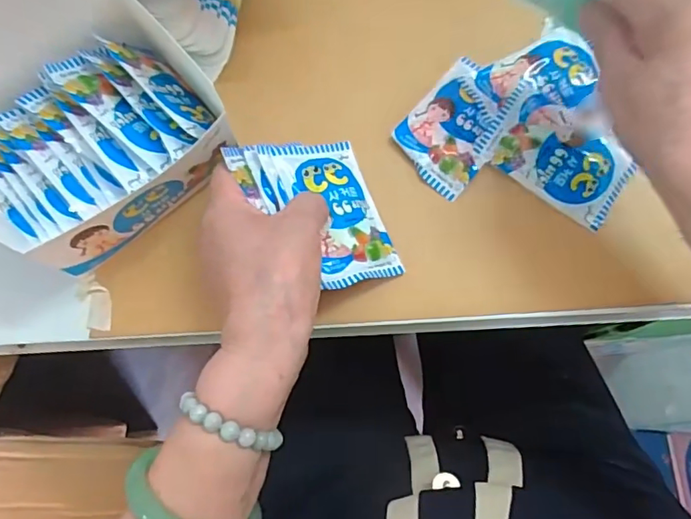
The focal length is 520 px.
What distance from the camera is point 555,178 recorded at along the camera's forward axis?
0.365 metres

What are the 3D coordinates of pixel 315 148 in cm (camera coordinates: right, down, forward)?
(-2.1, -7.7, 36.0)

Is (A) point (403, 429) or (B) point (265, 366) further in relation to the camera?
(A) point (403, 429)

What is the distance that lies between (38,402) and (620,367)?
1.074m

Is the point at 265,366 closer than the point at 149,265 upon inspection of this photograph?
Yes

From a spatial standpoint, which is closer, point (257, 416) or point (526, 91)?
point (257, 416)

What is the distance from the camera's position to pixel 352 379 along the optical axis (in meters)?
0.559

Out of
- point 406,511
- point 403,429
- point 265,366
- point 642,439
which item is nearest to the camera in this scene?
point 265,366

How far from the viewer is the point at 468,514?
310mm

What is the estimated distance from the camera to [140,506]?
26.2 centimetres

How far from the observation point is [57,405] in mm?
997

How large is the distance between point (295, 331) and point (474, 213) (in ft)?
0.542

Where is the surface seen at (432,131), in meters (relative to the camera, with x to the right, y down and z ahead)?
(0.062, -0.092, 0.373)

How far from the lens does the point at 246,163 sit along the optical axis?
32.7 centimetres

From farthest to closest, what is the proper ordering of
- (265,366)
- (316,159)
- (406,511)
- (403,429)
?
(403,429), (316,159), (406,511), (265,366)

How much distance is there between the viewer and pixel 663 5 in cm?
24.3

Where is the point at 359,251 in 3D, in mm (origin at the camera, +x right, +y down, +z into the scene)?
(9, -5, 338)

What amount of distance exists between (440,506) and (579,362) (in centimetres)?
28.2

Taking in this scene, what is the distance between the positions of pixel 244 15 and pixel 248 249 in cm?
22.9

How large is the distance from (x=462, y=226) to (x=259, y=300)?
0.543ft

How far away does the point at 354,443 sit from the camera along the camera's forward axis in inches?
20.80

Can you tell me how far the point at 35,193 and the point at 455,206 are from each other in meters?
0.276

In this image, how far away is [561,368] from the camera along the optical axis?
1.667 feet
